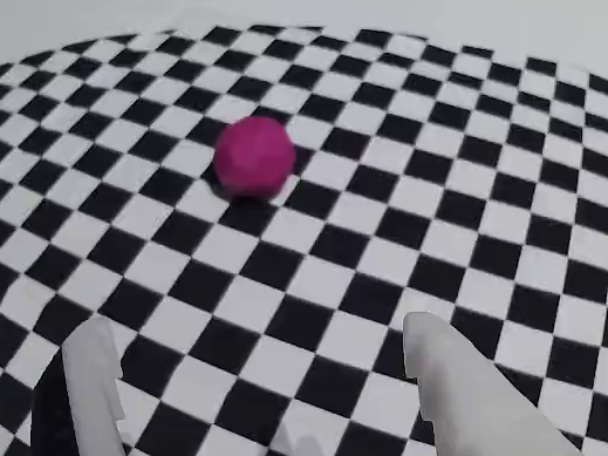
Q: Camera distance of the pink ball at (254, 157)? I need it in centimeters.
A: It's about 25.0 centimeters away.
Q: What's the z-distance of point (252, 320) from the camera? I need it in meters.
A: Approximately 0.229 meters.
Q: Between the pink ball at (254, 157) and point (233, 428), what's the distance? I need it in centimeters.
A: Just about 10.6 centimeters.
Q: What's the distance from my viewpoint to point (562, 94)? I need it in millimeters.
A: Maybe 335 millimeters.
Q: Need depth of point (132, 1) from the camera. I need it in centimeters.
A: Approximately 39.6 centimeters.
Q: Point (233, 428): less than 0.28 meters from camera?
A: yes
